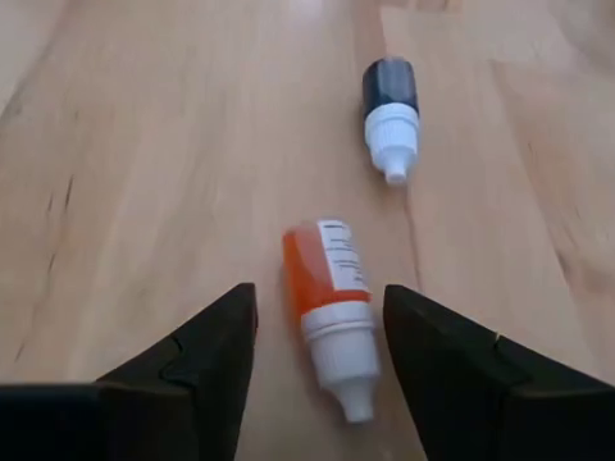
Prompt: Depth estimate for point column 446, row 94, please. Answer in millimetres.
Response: That's 172 millimetres.

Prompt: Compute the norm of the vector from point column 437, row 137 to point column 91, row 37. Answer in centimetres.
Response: About 13.9 centimetres.

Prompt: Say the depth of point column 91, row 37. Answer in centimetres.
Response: I'd estimate 15.7 centimetres.

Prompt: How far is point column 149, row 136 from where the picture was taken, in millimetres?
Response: It's about 136 millimetres away.

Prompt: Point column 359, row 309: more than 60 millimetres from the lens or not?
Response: Yep.

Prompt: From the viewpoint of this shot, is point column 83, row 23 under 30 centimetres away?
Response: Yep.

